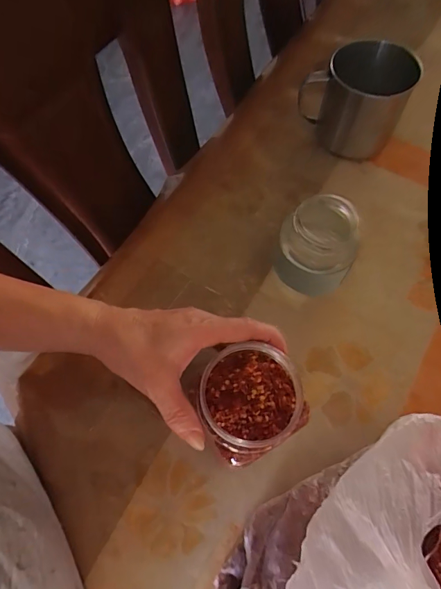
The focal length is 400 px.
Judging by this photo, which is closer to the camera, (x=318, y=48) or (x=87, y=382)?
(x=87, y=382)

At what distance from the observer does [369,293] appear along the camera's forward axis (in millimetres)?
435

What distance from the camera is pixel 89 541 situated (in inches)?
13.06

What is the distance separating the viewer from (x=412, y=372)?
0.398 metres

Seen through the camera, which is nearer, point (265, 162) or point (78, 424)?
point (78, 424)

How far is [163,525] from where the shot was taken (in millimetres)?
340

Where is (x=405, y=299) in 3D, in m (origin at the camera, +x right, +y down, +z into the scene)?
(0.204, 0.006, 0.439)

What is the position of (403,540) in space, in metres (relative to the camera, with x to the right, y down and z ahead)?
(0.100, 0.134, 0.217)

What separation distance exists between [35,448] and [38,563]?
0.125m

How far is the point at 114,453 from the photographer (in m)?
0.362

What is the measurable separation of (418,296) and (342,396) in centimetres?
15.0

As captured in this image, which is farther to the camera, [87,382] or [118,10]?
[118,10]

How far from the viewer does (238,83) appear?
2.809 ft

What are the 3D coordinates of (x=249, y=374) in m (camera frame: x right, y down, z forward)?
(0.021, 0.058, 0.291)

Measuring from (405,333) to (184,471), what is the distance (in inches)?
10.45

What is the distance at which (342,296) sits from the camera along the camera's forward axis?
427mm

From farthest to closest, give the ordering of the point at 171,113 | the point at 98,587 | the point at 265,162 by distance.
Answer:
the point at 171,113
the point at 265,162
the point at 98,587

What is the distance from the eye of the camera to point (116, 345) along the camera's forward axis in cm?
28.0

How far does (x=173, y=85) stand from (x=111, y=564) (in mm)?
745

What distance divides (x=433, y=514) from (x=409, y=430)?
1.95 inches

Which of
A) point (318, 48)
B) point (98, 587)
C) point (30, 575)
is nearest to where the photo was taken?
point (30, 575)

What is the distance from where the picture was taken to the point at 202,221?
0.486 metres

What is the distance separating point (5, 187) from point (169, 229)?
3.831 feet
